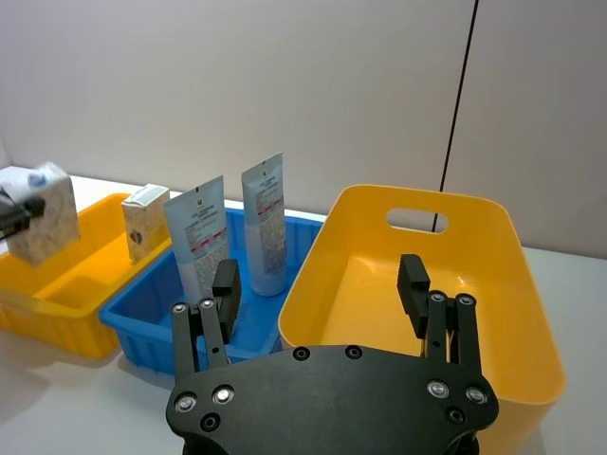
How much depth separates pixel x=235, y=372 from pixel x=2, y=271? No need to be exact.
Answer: 31 cm
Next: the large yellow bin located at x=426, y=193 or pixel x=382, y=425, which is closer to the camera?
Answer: Pixel x=382, y=425
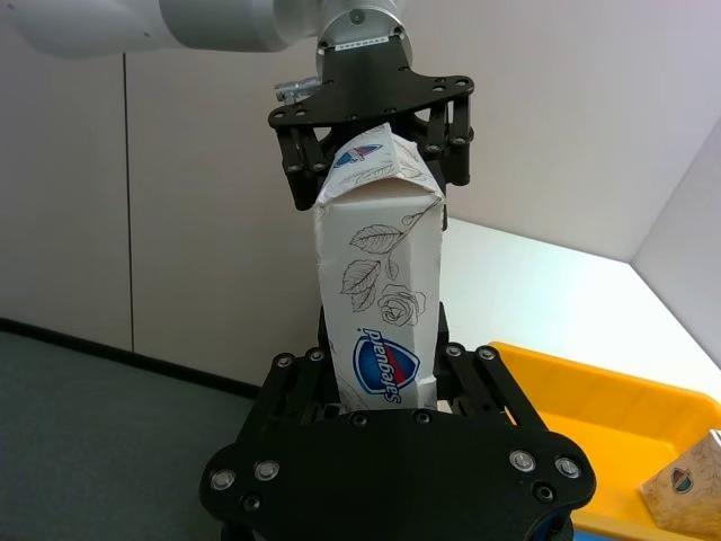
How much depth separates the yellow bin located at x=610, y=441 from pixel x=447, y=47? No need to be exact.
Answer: 30 cm
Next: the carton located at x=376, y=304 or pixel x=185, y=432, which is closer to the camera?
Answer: The carton located at x=376, y=304
